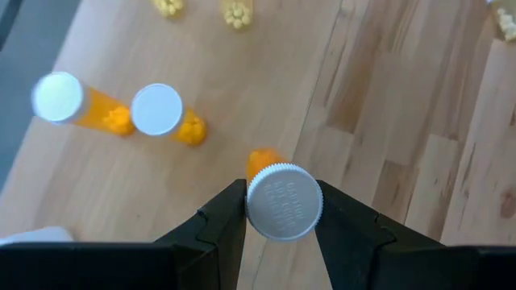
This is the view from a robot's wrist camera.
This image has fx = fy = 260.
Measuring horizontal pixel position from the image's left edge, is the white cap at column 156, row 107 nearer to that edge than the bottle at column 68, row 103?
A) yes B) no
B
If the left and right halves of the photo were swapped, would the white cap at column 156, row 107 end up in the left half?
A) no B) yes
A
Relative to the bottle at column 68, row 103, is steering to the left a move away from or toward it?
A) toward B) away from
A
